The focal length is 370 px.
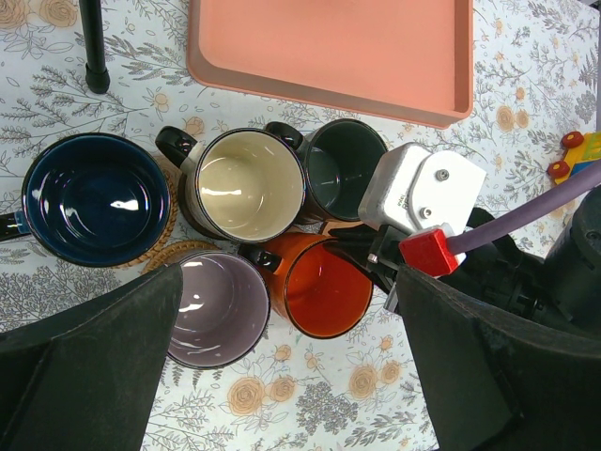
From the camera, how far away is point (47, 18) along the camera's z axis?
306 mm

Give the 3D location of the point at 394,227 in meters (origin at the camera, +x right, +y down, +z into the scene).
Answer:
(0.046, 0.000, 0.168)

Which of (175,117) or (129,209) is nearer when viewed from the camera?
(129,209)

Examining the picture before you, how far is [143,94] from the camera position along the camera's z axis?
33.8cm

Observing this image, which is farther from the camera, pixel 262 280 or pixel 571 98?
pixel 571 98

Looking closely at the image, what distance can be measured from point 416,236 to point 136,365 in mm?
119

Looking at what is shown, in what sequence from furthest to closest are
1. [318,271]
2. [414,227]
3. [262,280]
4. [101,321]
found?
[318,271], [262,280], [414,227], [101,321]

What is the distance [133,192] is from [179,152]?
0.240 ft

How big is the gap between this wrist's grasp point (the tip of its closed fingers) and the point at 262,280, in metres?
0.140

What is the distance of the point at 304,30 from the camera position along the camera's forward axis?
1.286ft

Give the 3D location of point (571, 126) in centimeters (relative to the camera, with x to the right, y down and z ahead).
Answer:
(47.4, -17.4, 61.9)

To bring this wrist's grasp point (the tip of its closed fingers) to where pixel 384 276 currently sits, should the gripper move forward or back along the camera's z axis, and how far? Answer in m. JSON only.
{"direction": "forward", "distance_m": 0.070}

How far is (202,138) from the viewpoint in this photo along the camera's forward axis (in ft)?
1.185

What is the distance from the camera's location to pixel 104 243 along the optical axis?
0.312 meters

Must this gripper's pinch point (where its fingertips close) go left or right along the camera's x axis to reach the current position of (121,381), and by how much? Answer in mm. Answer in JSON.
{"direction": "left", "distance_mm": 45}

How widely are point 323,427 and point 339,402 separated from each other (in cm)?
3.2

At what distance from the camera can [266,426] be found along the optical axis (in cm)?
39.1

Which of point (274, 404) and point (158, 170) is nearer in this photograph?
point (158, 170)

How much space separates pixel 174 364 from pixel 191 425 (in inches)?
2.55

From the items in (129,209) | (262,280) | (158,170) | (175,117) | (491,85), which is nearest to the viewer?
(158,170)

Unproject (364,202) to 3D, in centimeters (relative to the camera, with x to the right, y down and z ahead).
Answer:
(3.6, -1.3, 18.4)

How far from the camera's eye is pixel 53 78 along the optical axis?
0.308 m

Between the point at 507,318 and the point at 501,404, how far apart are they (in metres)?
0.023

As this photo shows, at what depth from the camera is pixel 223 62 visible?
1.092 ft

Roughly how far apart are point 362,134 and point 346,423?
33.0 centimetres

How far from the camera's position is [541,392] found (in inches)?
2.53

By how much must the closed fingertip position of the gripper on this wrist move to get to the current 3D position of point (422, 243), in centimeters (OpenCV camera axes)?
(5.6, -1.2, 0.8)
